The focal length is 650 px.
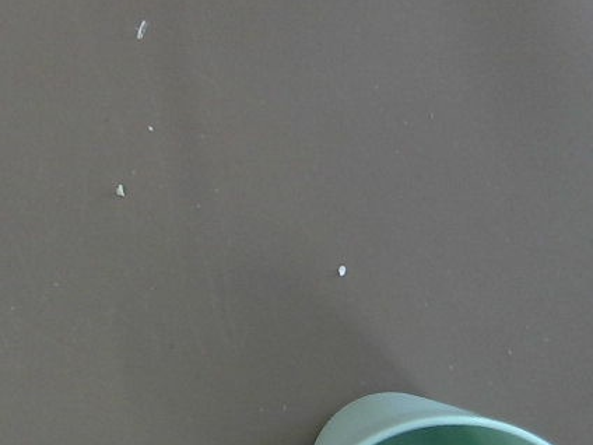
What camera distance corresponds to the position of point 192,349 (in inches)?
9.14

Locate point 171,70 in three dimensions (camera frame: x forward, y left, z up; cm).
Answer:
(23.9, 4.6, 5.6)

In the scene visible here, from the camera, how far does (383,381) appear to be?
0.767 feet

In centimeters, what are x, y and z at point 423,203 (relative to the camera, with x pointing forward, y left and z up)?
(23.9, -4.5, 0.7)

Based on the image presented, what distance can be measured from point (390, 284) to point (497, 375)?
4.9 cm

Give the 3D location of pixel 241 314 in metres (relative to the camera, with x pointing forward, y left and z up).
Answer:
(0.234, 0.020, -0.033)

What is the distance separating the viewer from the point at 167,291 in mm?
233

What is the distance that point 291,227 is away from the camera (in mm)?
237

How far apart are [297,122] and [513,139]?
78 mm

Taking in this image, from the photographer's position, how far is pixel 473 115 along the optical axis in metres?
0.24

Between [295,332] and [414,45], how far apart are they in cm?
11.3

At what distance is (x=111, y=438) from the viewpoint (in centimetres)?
22.9

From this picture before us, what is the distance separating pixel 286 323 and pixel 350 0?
4.73 inches

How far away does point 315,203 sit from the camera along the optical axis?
0.780 feet

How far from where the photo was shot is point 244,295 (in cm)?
23.4

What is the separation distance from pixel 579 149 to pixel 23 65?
0.674 feet

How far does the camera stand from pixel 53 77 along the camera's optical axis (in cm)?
23.8

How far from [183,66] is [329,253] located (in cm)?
8.7
